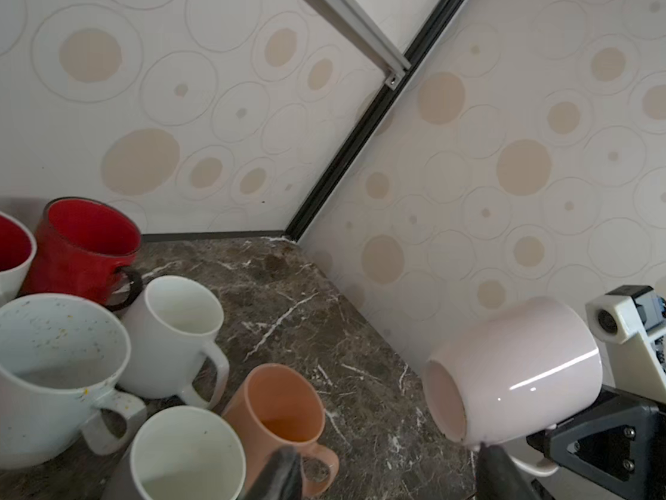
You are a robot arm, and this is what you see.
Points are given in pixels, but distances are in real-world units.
<question>distance from point column 643, row 491 to point column 597, row 393? Tell me briefly.</question>
<answer>8.4 cm</answer>
<question>Which is the closer of the two, point column 660, row 97 or point column 159, row 101? Tell me briefly.</question>
<answer>Point column 159, row 101 is closer to the camera.</answer>
<question>distance camera point column 252, row 274
Tell me briefly.</question>
<answer>Looks like 72.3 cm.</answer>
<question>Estimate the distance between the camera and point column 225, row 254. Tell me briefly.</question>
<answer>The depth is 72.0 cm.</answer>
